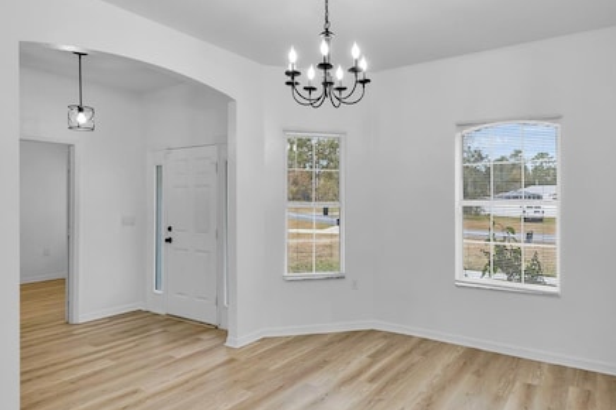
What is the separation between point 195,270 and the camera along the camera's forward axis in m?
5.37

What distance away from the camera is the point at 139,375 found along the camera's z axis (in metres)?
3.77

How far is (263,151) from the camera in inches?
183

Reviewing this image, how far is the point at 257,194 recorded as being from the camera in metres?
4.58

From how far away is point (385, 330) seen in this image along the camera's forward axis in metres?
4.71

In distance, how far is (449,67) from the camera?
13.8 ft

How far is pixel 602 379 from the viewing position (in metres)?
3.27

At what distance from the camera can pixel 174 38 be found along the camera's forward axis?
374cm

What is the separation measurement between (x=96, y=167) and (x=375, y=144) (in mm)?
3415

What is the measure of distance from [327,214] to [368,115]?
1.20 m

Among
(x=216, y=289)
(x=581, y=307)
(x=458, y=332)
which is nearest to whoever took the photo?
(x=581, y=307)

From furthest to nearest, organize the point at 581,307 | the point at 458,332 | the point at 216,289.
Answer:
the point at 216,289, the point at 458,332, the point at 581,307

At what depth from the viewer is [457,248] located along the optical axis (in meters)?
4.25

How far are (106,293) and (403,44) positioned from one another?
4.55 metres

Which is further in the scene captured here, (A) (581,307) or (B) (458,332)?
(B) (458,332)

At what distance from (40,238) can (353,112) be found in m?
6.38

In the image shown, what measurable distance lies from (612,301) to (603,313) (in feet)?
0.39

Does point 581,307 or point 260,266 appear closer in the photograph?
point 581,307

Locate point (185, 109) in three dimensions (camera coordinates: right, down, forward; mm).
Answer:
(-1488, -1186, 5526)

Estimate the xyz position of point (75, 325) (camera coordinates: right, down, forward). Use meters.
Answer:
(-2.63, 1.37, 5.29)

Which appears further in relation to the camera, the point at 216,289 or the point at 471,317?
the point at 216,289

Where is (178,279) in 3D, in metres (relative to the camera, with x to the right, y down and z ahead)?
(-1.56, 0.91, 5.55)

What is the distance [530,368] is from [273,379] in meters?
2.16
